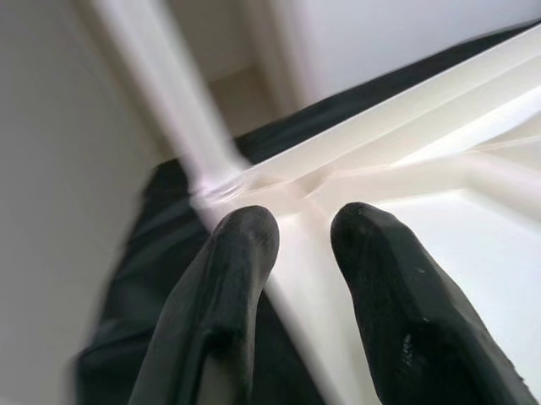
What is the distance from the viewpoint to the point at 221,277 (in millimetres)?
63

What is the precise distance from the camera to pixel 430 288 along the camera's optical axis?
61 millimetres

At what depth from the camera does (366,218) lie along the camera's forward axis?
8.3cm

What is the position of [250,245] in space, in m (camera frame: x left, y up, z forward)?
(0.005, -0.010, 0.074)

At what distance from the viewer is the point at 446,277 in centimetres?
6.4

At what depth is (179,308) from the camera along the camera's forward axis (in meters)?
0.061

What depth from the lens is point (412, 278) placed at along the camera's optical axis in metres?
0.062

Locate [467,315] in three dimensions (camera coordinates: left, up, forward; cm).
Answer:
(-3.3, -2.0, 5.9)

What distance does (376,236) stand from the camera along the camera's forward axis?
7.5 centimetres

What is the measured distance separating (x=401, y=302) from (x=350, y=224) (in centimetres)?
3.0

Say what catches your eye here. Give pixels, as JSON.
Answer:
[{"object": "corner leg", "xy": [161, 84]}]

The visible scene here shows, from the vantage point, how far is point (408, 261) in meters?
0.066
